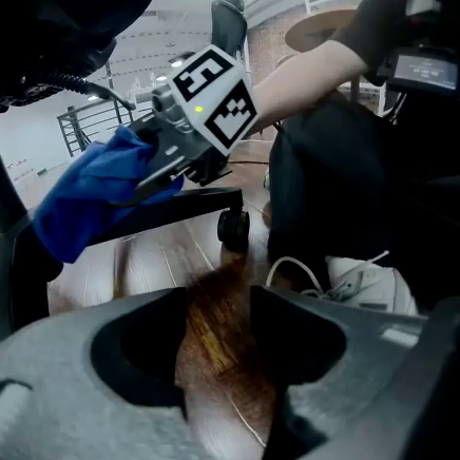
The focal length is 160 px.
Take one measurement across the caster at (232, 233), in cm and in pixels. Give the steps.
Actual size ≈ 6.3 cm
Opposite edges: (231, 249), (234, 211)
Size in the image = √((234 − 231)² + (249 − 211)²) = 38 px
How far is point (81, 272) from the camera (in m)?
0.257
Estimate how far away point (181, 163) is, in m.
0.150
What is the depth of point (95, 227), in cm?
13.0
